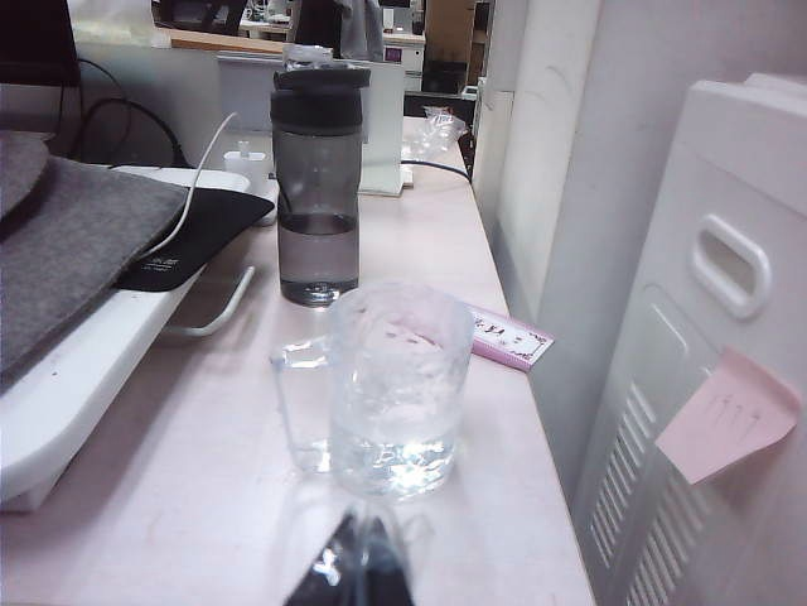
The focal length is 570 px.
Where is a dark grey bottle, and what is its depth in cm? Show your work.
Location: (319, 190)
Edge pixels: (307, 305), (321, 65)
Size in the image = √((321 - 307)² + (305 - 65)²) = 240 px
Actual size ≈ 19.4 cm
Distance from the camera = focal length × actual size / size in the image = 570 × 19.4 / 240 = 46.1 cm
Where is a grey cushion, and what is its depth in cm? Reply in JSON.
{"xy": [71, 239], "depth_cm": 40.5}
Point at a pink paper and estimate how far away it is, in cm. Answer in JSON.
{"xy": [729, 417], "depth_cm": 32.0}
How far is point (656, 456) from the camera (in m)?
0.429
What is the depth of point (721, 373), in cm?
33.9
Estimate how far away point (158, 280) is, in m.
0.394
